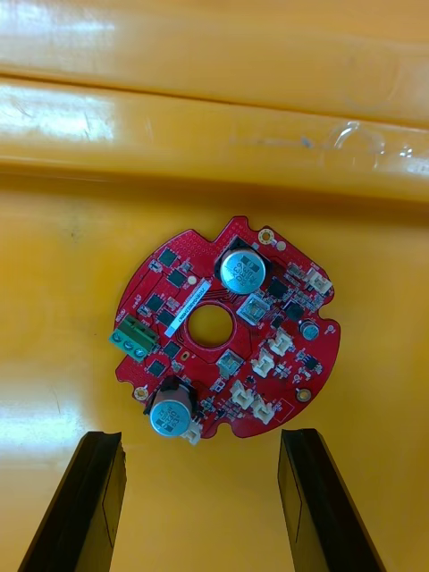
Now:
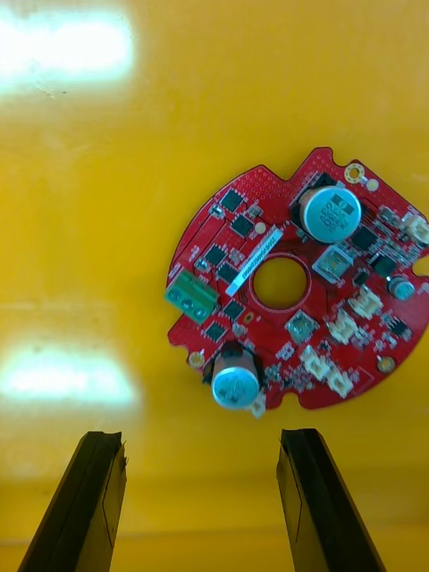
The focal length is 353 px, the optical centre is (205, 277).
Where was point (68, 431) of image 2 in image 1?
hidden
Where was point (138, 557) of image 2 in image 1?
out of view
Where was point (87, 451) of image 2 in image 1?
on the gripper
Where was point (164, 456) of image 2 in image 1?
out of view
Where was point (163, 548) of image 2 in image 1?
out of view
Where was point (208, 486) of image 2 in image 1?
out of view
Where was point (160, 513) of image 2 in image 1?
out of view
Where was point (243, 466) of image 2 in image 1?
out of view
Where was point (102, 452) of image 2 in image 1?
on the gripper
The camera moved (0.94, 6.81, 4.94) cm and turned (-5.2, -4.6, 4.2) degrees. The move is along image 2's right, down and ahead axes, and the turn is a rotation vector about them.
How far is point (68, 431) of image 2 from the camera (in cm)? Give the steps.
Same point in image 1: hidden, so can't triangulate
Depth by eye ≈ 15.1 cm
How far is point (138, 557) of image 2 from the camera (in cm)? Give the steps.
Same point in image 1: out of view, so can't triangulate
Depth by eye ≈ 17.4 cm
